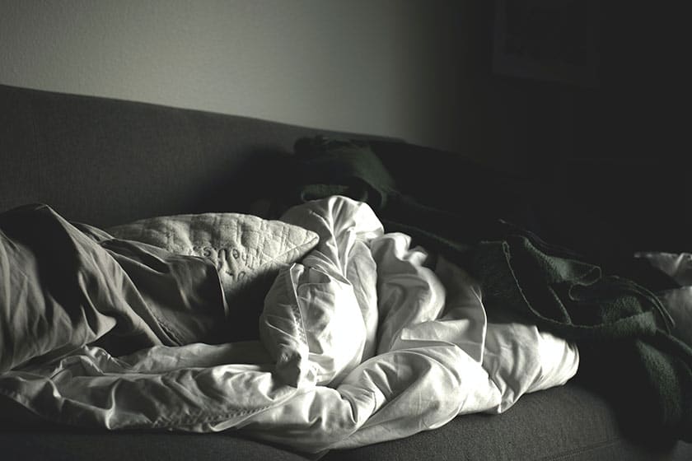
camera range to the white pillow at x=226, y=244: 227 cm.
